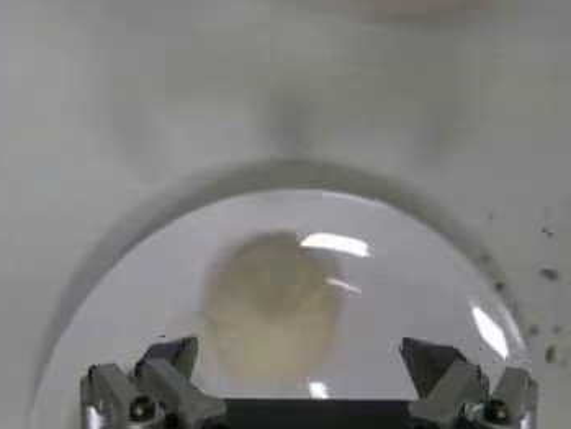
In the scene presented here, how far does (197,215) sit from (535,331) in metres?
0.25

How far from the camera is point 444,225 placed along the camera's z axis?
1.237 ft

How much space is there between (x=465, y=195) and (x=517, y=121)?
7.0 cm

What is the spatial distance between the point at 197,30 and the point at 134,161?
0.326ft

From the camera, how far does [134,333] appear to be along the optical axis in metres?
0.33

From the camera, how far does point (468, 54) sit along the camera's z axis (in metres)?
0.39

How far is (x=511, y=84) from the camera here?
0.40 metres

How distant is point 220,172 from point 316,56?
4.20 inches

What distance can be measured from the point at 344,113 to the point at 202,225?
0.421ft

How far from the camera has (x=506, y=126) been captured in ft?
1.29

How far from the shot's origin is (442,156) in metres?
0.38

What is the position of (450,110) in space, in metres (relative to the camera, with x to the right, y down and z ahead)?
(0.118, -0.074, 0.387)

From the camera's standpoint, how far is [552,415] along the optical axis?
37.5cm

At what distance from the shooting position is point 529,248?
0.39 meters

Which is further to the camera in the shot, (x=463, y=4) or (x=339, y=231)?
(x=463, y=4)

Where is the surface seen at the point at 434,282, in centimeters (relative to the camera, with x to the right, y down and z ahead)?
(9.7, 4.4, 35.0)

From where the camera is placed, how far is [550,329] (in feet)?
1.25

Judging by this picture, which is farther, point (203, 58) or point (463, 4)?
point (463, 4)

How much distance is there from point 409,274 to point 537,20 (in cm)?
22.1

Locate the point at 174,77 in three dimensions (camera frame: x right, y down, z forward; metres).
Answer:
(-0.075, -0.091, 0.359)
